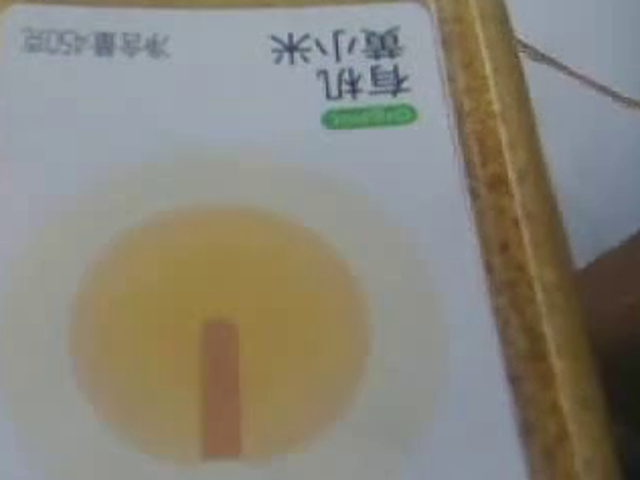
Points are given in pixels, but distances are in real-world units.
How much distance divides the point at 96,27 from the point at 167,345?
0.039 meters

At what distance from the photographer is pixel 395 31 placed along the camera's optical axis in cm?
11.8

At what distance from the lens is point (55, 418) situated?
0.096 metres

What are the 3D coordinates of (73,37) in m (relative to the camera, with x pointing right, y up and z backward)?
(-0.028, 0.023, -0.112)

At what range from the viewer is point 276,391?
100 mm

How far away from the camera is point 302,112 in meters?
0.112

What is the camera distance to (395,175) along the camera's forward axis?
11.0cm

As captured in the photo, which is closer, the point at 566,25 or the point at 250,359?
the point at 250,359

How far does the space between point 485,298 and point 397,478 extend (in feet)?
0.069

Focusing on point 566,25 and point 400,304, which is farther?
point 566,25

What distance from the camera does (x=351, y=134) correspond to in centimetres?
11.1

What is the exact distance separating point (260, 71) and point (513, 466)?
50mm

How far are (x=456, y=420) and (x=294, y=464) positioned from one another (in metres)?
0.017

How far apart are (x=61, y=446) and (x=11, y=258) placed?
2.0cm

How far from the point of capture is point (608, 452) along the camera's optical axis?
0.103m

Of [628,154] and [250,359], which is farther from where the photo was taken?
[628,154]

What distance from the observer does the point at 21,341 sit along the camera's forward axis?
9.8 cm

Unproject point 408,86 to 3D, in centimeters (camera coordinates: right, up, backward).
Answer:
(1.0, 1.7, -11.5)

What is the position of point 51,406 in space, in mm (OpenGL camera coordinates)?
(-26, -16, -96)

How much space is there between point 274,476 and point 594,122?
23.97 inches

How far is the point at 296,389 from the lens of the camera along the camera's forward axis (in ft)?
0.329
